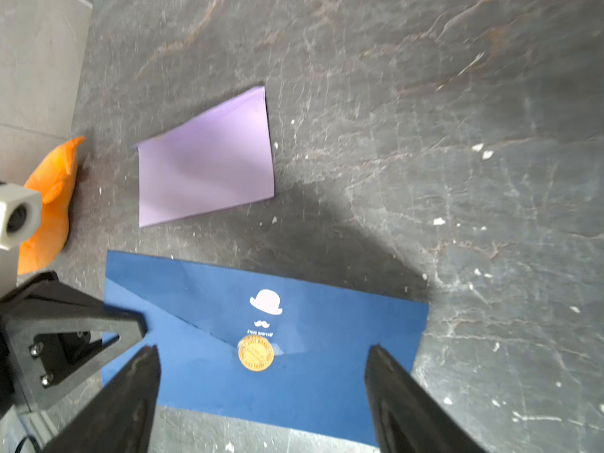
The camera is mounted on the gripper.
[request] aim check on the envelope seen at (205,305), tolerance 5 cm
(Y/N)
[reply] N
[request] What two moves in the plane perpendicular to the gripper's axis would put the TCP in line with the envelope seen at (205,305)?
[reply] left: 4.2 cm; down: 6.1 cm
